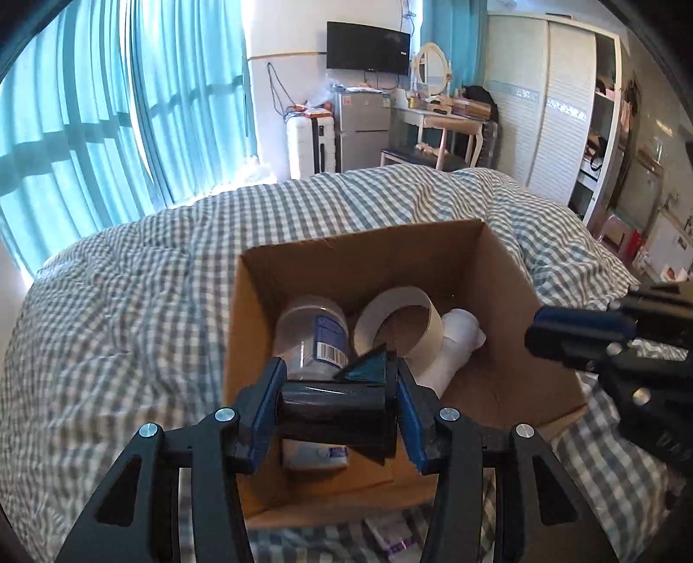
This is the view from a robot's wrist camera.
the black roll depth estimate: 0.093 m
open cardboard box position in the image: column 360, row 256
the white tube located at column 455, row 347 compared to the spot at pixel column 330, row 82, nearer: the white tube located at column 455, row 347
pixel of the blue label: column 316, row 334
